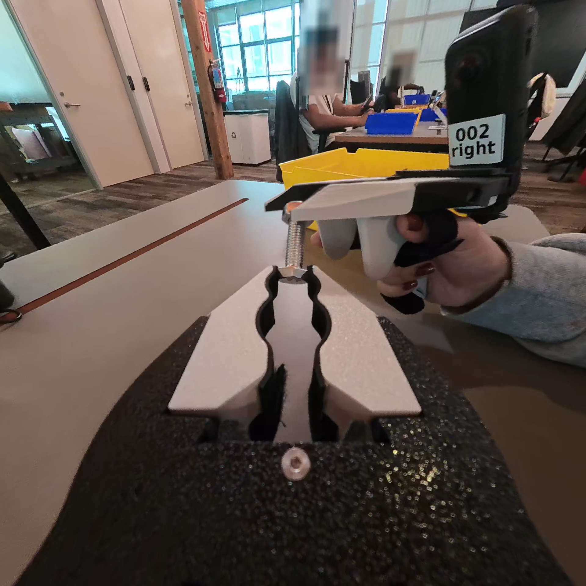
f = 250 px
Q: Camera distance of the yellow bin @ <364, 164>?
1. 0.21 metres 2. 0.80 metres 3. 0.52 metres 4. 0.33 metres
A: 3
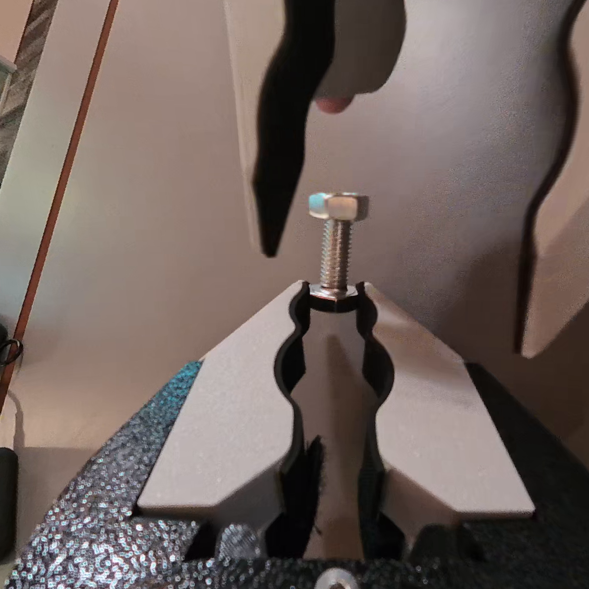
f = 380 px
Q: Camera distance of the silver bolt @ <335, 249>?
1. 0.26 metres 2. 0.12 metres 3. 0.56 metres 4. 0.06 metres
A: 2
